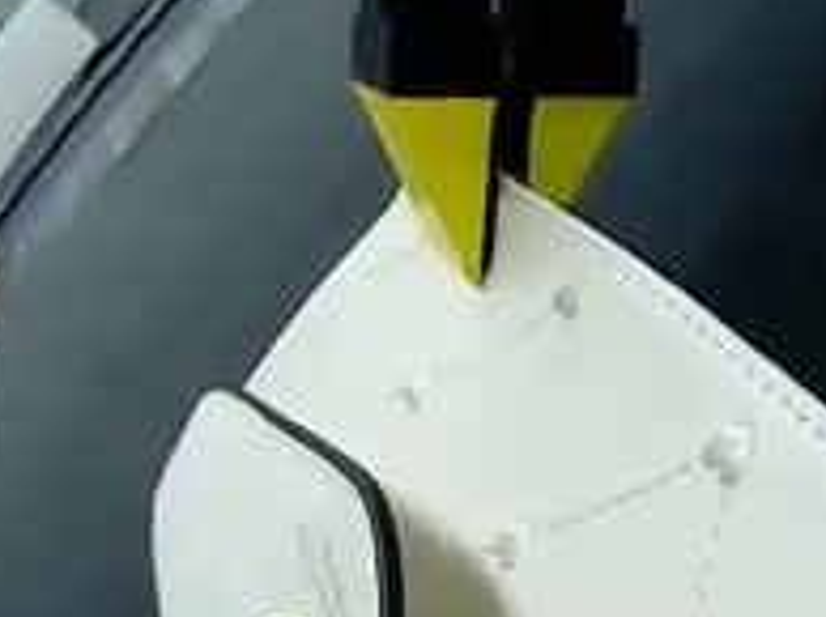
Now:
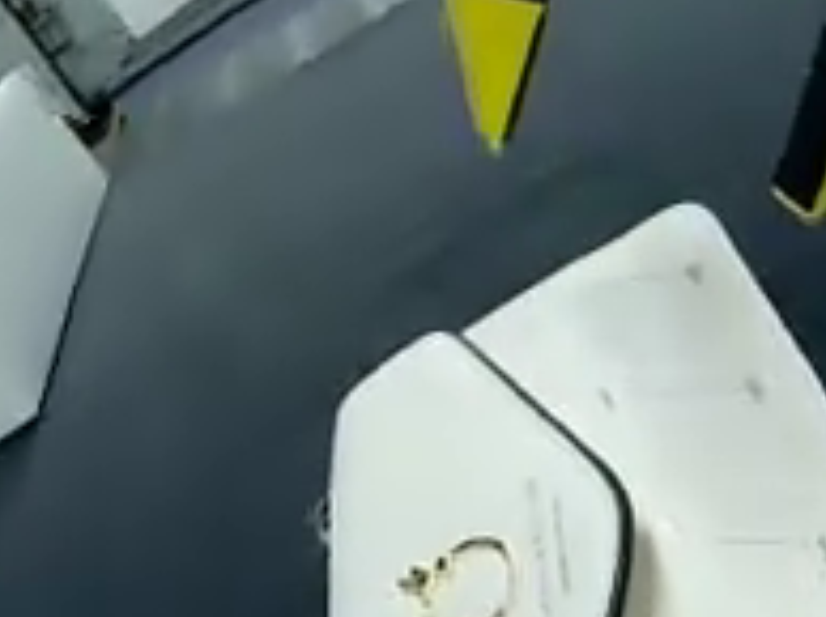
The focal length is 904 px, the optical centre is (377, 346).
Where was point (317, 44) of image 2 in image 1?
[132, 130]
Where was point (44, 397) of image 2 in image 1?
out of view
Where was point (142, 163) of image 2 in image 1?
[9, 309]
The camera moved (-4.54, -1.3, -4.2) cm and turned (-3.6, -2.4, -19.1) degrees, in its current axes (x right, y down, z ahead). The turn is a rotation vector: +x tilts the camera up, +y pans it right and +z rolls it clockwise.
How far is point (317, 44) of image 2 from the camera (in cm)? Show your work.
In image 1: (132, 130)
Lens distortion: too large to triangulate
Estimated depth: about 81.0 cm
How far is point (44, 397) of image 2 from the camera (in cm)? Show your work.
In image 1: out of view, so can't triangulate
Estimated depth: about 55.8 cm
